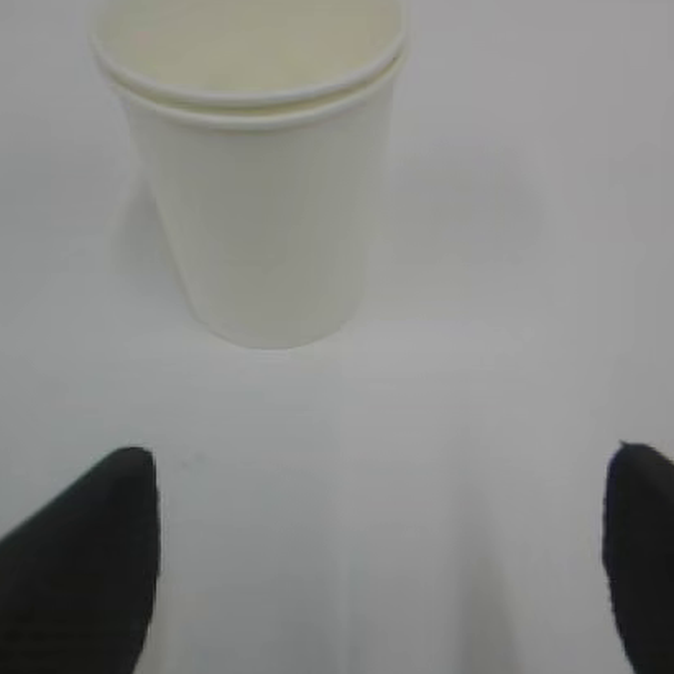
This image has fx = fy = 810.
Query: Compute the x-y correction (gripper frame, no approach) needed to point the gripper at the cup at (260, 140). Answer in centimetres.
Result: To center the cup at (260, 140) on the tool axis, the gripper moves 2.5 cm to the left and 4.2 cm up.
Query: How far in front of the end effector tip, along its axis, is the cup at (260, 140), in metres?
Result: Still 0.069 m.
